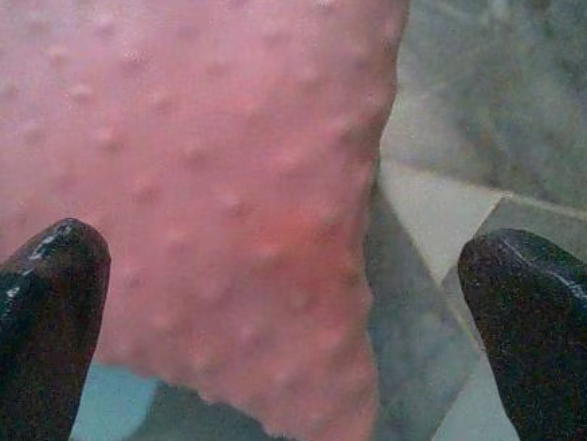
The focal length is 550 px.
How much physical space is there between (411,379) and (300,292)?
1.222ft

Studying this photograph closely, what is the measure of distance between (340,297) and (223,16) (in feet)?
0.28

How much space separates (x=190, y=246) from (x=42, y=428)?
0.259 feet

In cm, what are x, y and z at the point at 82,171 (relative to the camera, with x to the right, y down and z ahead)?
(-6.0, -1.4, 15.1)

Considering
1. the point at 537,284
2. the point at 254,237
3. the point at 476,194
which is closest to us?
the point at 537,284

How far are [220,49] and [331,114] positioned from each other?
37mm

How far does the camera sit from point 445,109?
22.13 inches

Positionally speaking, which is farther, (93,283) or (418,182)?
(418,182)

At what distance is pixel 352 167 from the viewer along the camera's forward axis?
151 mm

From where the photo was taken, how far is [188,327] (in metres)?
0.15

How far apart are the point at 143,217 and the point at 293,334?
5.2cm

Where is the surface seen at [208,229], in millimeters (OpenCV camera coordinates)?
(-23, 2, 145)

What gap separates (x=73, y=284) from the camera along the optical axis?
0.267ft

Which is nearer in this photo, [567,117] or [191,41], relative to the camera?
[191,41]

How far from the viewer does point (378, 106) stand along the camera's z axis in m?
0.16

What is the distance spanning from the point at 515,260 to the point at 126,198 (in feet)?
0.33

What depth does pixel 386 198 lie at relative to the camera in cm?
54.4

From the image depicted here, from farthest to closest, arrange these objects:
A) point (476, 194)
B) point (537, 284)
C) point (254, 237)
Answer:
point (476, 194)
point (254, 237)
point (537, 284)

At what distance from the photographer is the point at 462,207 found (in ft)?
1.72

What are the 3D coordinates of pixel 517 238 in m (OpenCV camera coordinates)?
(0.037, 0.003, 0.093)

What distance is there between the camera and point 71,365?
0.262 feet

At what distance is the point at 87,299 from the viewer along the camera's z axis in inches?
3.45

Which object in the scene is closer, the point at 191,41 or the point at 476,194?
the point at 191,41
